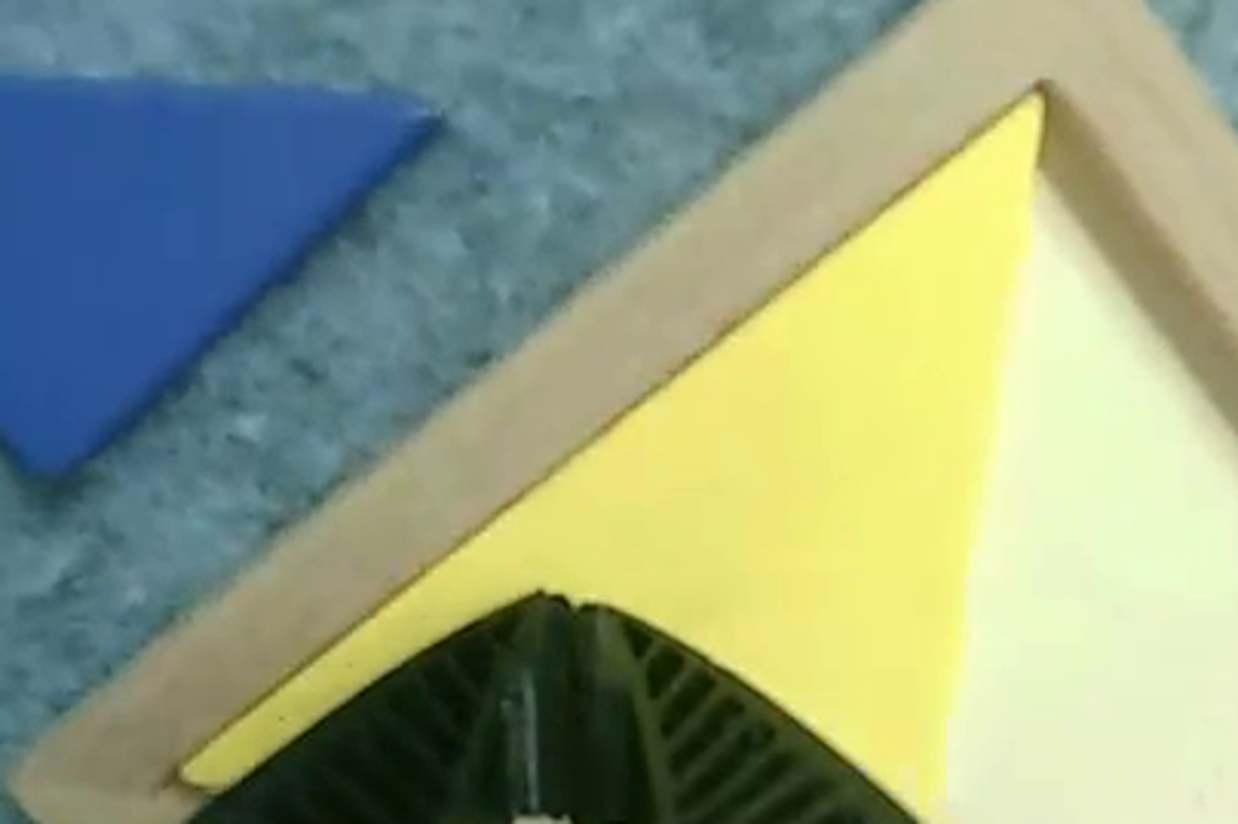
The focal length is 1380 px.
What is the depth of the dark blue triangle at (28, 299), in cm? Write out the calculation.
Real span: about 3.1 cm
Opposite edges: (21, 456), (38, 80)
Span in pixels = sqrt((38 - 21)^2 + (456 - 80)^2) = 376 px
Distance from the camera = focal length * real span / span in pixels = 1380 * 3.1 / 376 = 11.4 cm
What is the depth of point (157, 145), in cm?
11.1
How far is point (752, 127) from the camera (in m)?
0.121
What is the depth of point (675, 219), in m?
0.115
